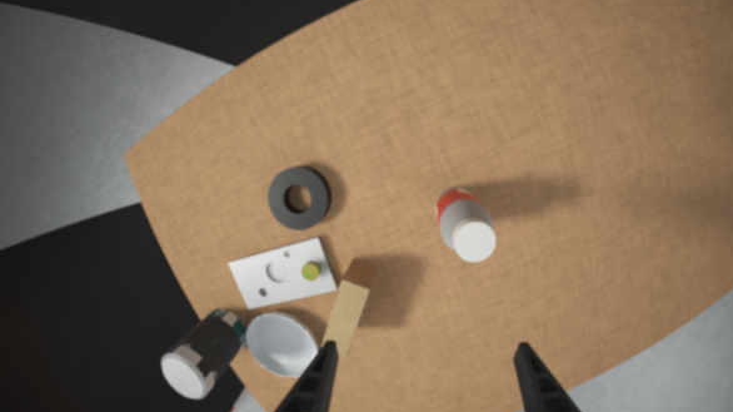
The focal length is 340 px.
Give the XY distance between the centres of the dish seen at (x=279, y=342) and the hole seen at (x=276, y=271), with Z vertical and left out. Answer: 10 cm
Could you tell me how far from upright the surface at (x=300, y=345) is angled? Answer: 90°
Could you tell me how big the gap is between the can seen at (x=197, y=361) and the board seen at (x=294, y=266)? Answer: 3 cm
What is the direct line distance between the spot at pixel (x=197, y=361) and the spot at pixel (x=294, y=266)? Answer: 16 cm
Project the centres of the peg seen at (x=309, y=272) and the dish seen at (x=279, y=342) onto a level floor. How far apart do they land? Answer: 12 cm
